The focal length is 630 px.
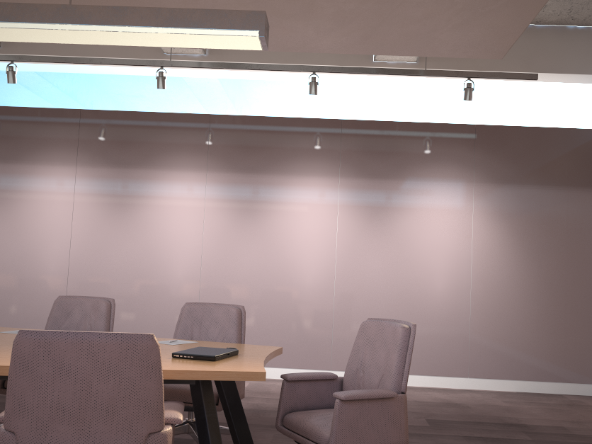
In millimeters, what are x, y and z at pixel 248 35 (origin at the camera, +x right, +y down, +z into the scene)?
(-243, -964, 3268)

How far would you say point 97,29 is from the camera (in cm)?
331

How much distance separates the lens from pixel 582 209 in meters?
7.14

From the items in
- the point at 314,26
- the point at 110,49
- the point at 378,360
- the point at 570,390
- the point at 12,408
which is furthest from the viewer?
the point at 110,49

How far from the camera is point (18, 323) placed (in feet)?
24.1

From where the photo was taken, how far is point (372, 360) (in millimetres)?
3497

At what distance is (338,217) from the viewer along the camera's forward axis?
7276 millimetres

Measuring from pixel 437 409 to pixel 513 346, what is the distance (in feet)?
5.62

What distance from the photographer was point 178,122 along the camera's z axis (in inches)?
294

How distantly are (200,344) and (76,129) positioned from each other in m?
4.73

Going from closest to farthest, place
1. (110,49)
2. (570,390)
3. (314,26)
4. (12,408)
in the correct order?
(12,408), (314,26), (570,390), (110,49)

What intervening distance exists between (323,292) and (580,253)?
297cm

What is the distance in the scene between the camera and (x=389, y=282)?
23.5 ft

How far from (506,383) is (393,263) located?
185 cm

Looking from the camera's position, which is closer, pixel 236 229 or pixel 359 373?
pixel 359 373

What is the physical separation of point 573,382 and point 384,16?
4.76 m

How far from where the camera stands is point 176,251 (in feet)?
24.1

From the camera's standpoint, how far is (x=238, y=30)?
3.27 metres

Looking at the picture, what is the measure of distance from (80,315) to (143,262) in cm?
278

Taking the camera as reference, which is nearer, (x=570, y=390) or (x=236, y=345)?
(x=236, y=345)

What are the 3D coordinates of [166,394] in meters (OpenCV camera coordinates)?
(-0.81, 1.08, 3.95)

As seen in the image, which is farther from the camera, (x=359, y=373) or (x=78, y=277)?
(x=78, y=277)

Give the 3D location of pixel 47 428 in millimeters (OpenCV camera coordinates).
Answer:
(-838, 694, 2123)
